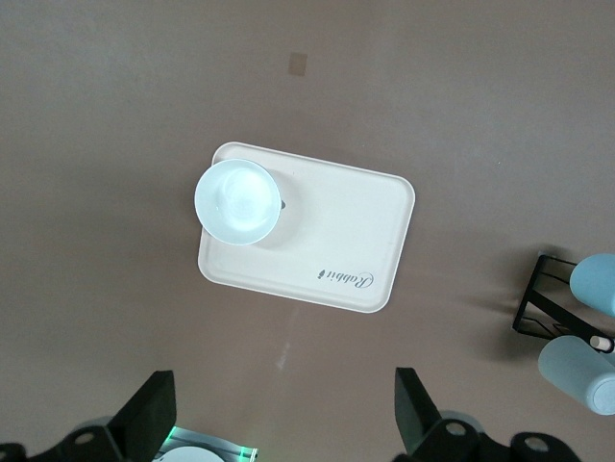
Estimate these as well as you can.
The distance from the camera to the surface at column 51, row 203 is 576mm.
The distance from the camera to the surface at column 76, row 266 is 597mm.
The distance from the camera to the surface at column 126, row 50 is 527mm.
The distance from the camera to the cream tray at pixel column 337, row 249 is 580mm.
